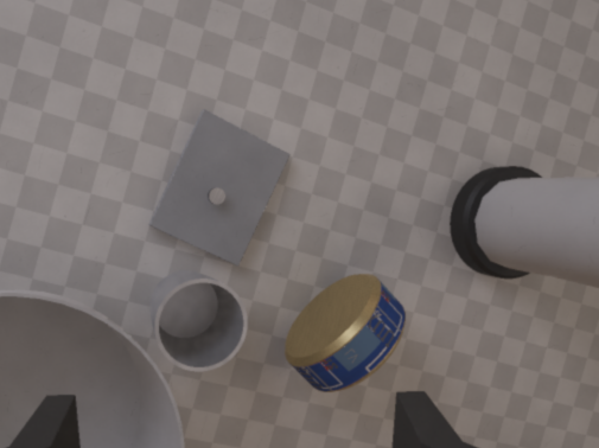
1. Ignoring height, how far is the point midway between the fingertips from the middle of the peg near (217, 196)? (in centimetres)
8
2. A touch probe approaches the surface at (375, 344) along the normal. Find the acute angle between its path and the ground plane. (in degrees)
86
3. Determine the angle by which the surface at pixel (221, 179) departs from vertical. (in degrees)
90
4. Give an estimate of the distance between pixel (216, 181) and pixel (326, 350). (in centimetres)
14
